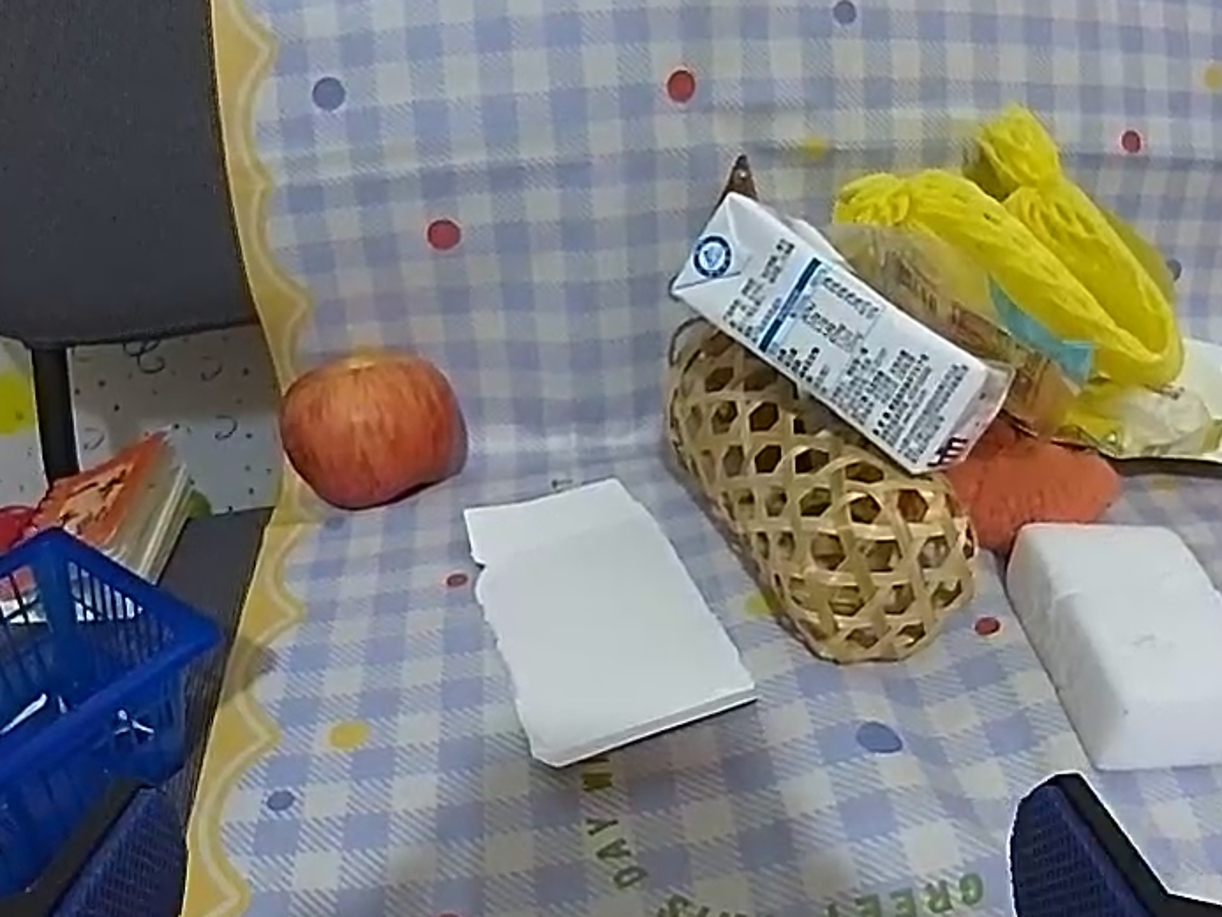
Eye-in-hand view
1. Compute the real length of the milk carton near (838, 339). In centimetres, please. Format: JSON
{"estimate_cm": 11.3}
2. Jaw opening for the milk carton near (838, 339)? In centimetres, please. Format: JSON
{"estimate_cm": 3.9}
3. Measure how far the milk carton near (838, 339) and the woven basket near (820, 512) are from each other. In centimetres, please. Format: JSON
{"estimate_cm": 5.5}
